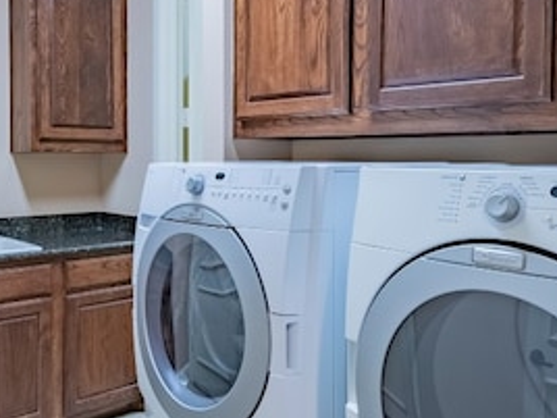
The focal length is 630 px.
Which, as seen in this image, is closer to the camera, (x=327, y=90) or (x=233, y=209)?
(x=233, y=209)

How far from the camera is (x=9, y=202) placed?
10.5 ft

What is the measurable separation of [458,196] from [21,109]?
2.63 meters

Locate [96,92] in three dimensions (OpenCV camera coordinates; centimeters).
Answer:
(-93, -60, 316)

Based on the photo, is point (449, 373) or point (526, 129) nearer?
point (449, 373)

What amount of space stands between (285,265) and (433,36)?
0.63m

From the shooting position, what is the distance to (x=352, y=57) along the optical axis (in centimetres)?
162

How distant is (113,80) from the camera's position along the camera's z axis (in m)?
3.21

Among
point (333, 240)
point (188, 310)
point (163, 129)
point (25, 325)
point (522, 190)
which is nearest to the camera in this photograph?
point (522, 190)

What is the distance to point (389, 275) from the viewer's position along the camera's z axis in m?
1.10

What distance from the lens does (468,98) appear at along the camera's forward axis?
4.54 feet

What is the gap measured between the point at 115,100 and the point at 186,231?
1.91 metres

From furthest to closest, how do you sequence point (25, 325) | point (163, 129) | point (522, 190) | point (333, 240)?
point (163, 129) > point (25, 325) > point (333, 240) > point (522, 190)

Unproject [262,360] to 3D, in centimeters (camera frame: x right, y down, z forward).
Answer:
(-3, 31, 133)

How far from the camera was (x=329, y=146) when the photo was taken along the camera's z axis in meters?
2.11

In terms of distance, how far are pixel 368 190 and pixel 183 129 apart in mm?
2140

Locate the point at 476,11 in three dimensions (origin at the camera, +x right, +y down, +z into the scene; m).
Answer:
(0.42, -0.43, 1.34)

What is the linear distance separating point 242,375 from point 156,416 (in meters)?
0.39

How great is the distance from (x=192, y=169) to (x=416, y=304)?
698 mm

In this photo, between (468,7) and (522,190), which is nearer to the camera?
(522,190)

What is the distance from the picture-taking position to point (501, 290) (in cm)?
95

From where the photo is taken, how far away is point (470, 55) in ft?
4.50

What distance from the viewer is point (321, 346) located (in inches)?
50.8
